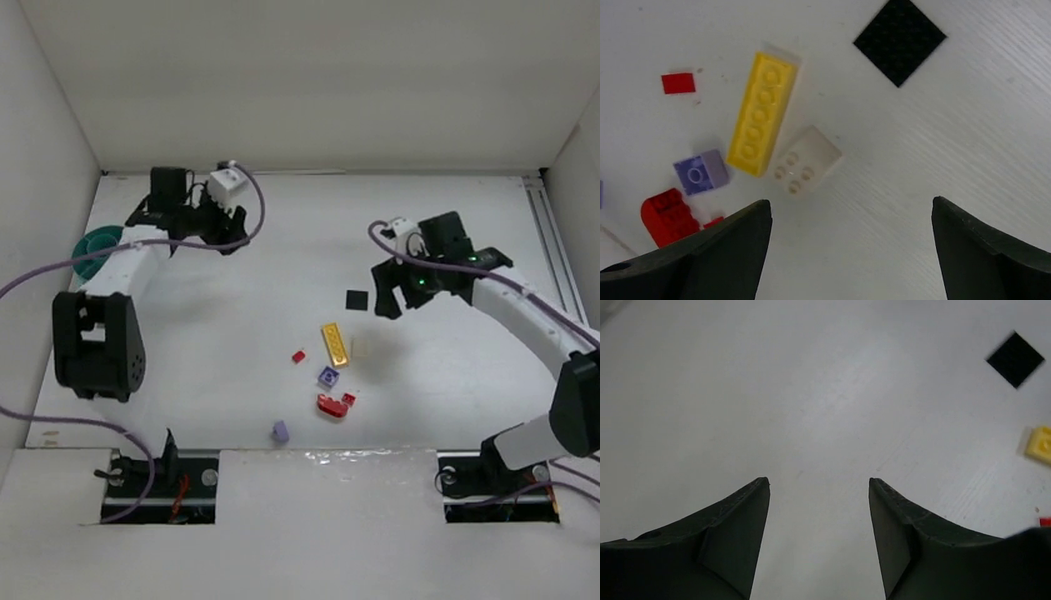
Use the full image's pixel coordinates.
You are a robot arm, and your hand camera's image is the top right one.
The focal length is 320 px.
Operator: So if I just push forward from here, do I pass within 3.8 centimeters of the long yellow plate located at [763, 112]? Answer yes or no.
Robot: no
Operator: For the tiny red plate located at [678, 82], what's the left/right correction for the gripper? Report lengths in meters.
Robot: left: 0.147
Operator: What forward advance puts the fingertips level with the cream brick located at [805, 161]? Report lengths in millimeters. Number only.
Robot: 80
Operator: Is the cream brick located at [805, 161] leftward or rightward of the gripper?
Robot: left
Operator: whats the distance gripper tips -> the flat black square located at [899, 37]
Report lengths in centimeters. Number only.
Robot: 13.7
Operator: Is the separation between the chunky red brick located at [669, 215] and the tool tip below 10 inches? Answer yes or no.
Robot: yes
